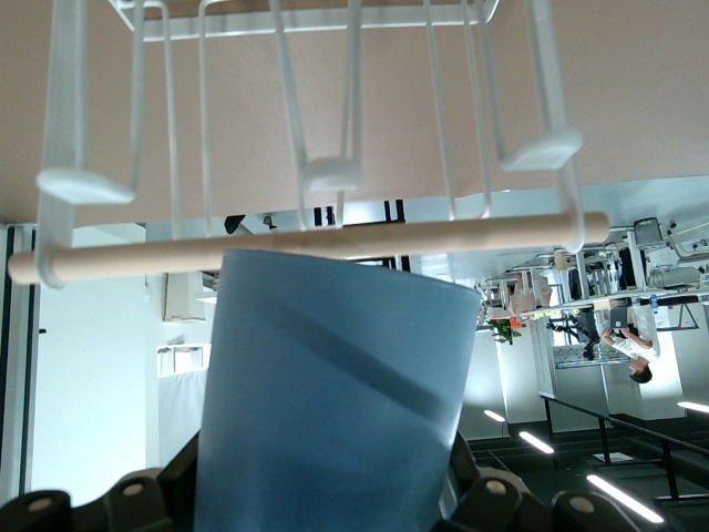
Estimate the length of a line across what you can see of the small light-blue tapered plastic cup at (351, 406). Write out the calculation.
Actual size ≈ 6.6 cm
Opposite edges: (206, 388), (458, 420)
Size in the image = √((458 - 206)² + (420 - 388)²) = 254 px
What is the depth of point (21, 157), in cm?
42.0
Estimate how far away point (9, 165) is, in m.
0.433
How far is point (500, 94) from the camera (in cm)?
38.6
